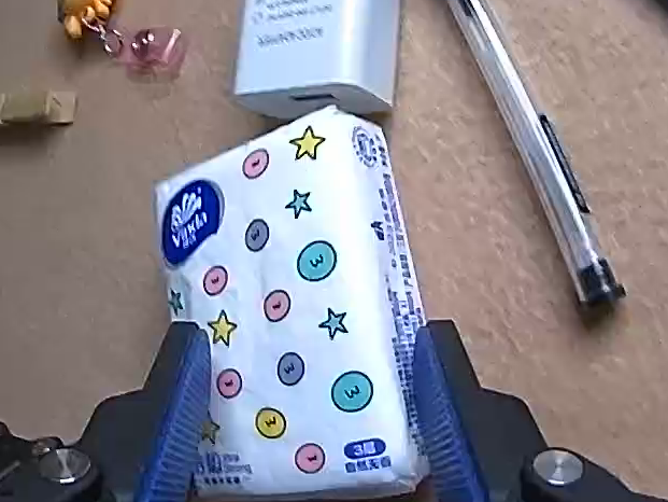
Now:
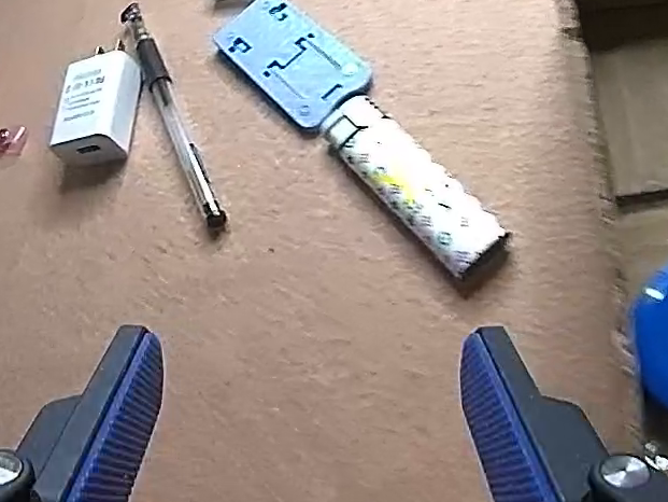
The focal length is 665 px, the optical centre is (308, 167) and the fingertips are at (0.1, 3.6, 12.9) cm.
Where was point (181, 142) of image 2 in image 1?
[515, 101]
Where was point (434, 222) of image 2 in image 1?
out of view
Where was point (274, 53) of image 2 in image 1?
out of view
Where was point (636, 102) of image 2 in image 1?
out of view
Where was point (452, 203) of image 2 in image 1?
out of view
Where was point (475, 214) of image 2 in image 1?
out of view
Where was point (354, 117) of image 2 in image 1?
out of view
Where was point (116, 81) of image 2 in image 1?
out of view
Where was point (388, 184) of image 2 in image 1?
out of view
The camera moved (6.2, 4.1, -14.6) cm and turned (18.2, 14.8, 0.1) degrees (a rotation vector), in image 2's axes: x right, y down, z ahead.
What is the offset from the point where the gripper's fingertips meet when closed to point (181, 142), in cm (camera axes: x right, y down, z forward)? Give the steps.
In image 1: (515, 101)
Lens distortion: small
With the camera's turn undone = (515, 101) rotated by (-18.2, -14.8, -0.1) degrees = (338, 314)
Shift in y = 314 - 142 = 172 px
Pixels from centre = 314 - 167 = 147 px
Depth = (focal length · move down - pixels from centre · move ahead) / shift = (665 · 4.1 - 147 · (-14.6)) / 172 = (2726.5 - (-2146.2)) / 172 = 4872.7 / 172 = 28.3 cm
Right of the camera = (x - centre x) · depth / focal length = (181 - 308) · 28.3 / 665 = -5.4 cm
Down from the camera = (y - centre y) · depth / focal length = (142 - 167) · 28.3 / 665 = -1.1 cm
Offset = (right, down, depth) - fingertips = (-5.4, -1.1, 28.3) - (0.1, 3.6, 12.9) = (-5.5, -4.7, 15.4) cm
Between the fingers? no
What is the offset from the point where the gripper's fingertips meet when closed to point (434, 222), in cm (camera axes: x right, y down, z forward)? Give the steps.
In image 1: out of view, so can't triangulate
Estimated depth ≈ 21.7 cm
Right of the camera = (x - centre x) · depth / focal length = (434 - 308) · 21.7 / 665 = 4.1 cm
Down from the camera = (y - centre y) · depth / focal length = (222 - 167) · 21.7 / 665 = 1.8 cm
Offset = (right, down, depth) - fingertips = (4.1, 1.8, 21.7) - (0.1, 3.6, 12.9) = (4.0, -1.8, 8.8) cm
Between the fingers? no
